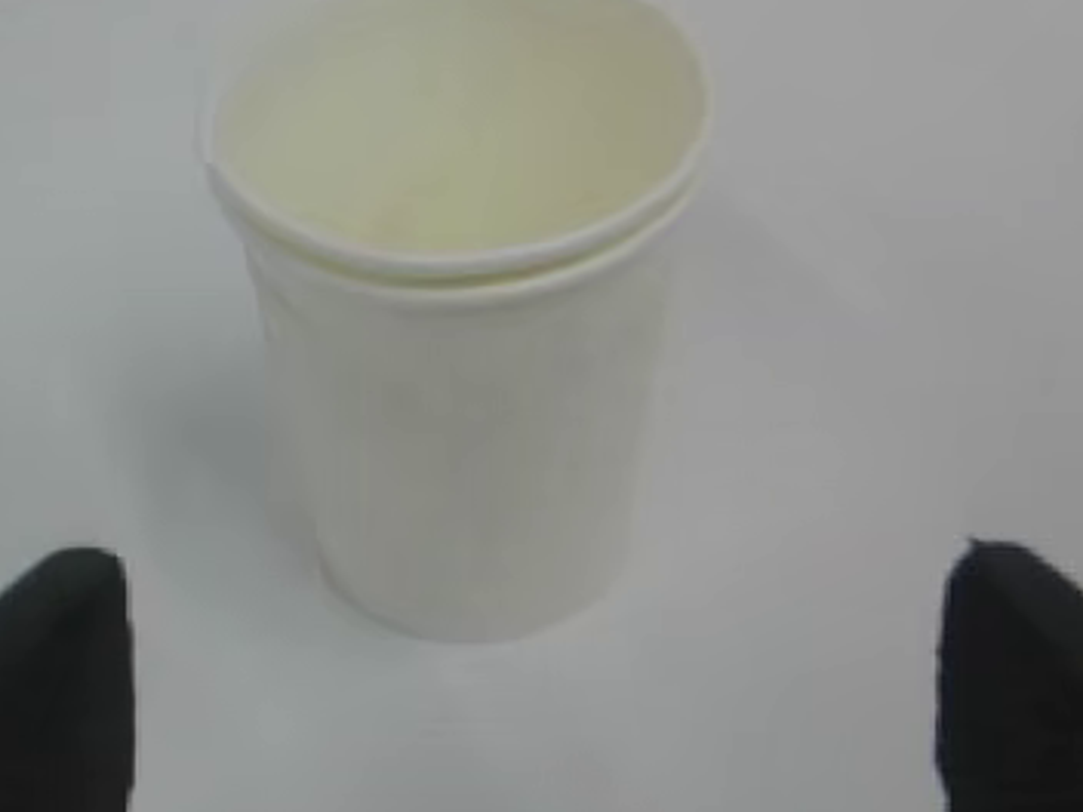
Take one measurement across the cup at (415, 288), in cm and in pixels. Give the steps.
True size ≈ 5.8 cm
Opposite edges: (247, 256), (661, 335)
Apparent size = √((661 - 247)² + (335 - 256)²) = 421 px
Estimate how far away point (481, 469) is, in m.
0.209
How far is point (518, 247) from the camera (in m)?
0.181
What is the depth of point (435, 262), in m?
0.180
